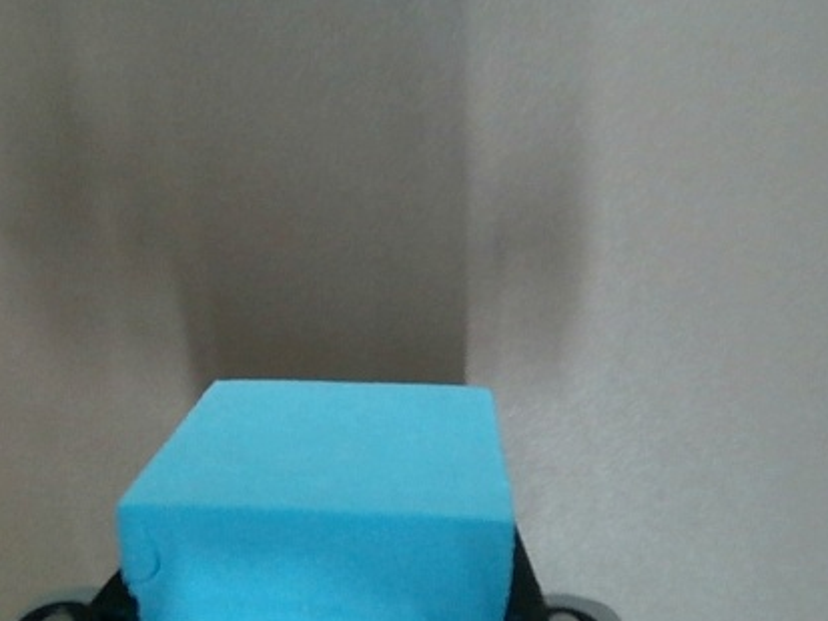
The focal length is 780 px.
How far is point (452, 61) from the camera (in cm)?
18.4
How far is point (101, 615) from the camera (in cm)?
11.7
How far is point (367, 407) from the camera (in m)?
0.155
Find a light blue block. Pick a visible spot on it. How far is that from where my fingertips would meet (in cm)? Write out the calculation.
Where the fingertips would meet: pixel (338, 574), depth ≈ 16.4 cm
Light blue block: pixel (315, 533), depth ≈ 11.5 cm
Ahead = object depth − fingertip depth = 11.5 − 16.4 = -4.9 cm
Right of the fingertips ≈ 0.0 cm
Down from the fingertips ≈ -2.5 cm
Distance = √(ahead² + right² + down²) = √((-4.9)² + 0.0² + (-2.5)²) = 5.5 cm
